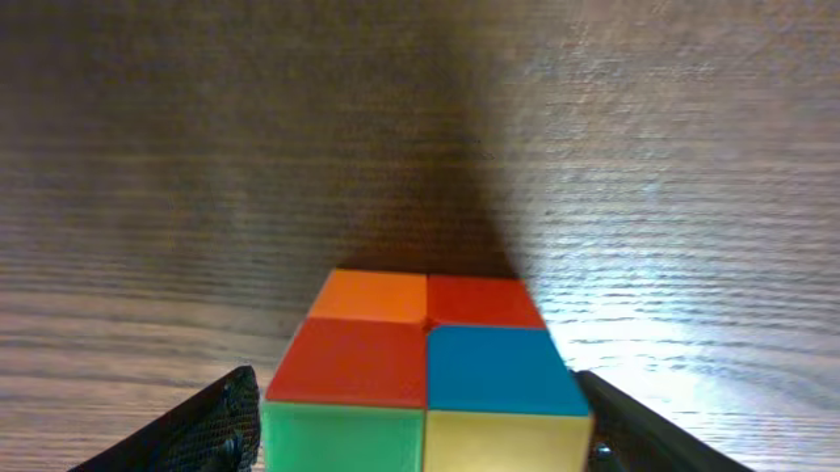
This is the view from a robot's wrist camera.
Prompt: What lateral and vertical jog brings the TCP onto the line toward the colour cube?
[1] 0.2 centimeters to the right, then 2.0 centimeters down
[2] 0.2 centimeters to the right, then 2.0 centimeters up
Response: 2

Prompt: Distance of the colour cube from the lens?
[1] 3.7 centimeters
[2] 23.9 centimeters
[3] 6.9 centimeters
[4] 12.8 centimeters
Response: 3

